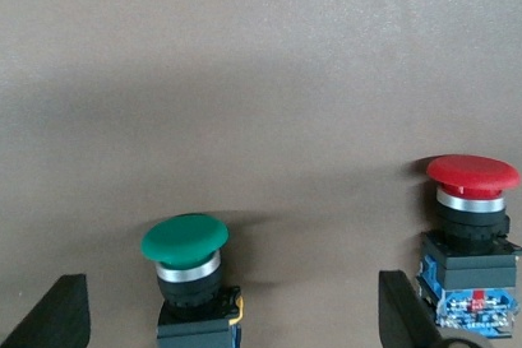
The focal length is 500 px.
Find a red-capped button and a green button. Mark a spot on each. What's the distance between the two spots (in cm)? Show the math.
Red-capped button: at (469, 176), depth ~ 20.9 cm
Green button: at (181, 242), depth ~ 21.4 cm
Offset across the image ~ 12.6 cm
Depth offset = 21.4 - 20.9 = 0.5 cm
Straight-line distance = sqrt(offset across the image**2 + depth offset**2) = sqrt(12.6**2 + 0.5**2) = 12.6 cm
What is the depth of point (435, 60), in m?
0.232
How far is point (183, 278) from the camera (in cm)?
21.1
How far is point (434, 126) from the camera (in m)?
0.235
